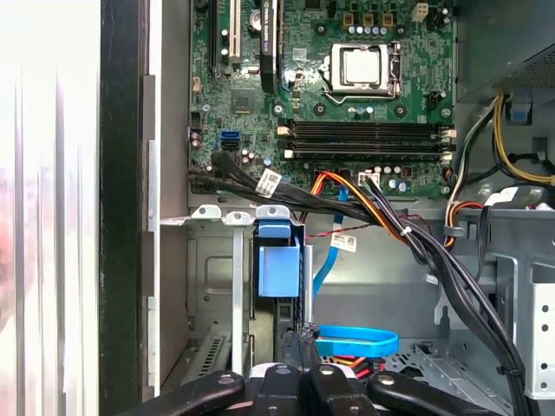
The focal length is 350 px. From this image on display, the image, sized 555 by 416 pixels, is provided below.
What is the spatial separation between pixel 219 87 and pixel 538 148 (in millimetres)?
311

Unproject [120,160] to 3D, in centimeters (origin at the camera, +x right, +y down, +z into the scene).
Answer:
(-7.3, -2.4, 16.0)

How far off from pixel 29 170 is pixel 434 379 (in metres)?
0.416

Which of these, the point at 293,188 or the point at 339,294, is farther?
the point at 339,294

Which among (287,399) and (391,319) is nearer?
(287,399)

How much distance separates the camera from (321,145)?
308 mm

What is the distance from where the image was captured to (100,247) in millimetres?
160

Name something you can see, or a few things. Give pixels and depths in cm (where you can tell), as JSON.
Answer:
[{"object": "blue cable", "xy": [350, 341]}, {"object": "blue handle", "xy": [277, 259], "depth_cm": 17.9}]

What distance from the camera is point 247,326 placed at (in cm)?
18.6

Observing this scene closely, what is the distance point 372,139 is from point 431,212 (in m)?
0.093

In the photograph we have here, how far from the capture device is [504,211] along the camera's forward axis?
0.789ft

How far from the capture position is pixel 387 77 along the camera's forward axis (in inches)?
12.39

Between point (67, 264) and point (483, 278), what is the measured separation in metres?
0.405

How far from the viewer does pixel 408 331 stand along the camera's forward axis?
0.341 meters

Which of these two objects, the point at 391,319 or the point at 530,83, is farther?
the point at 391,319

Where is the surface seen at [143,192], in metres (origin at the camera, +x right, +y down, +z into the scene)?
(-0.064, -0.010, 0.164)

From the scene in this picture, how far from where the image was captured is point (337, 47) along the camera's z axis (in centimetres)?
31.5

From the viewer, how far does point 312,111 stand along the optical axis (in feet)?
1.042
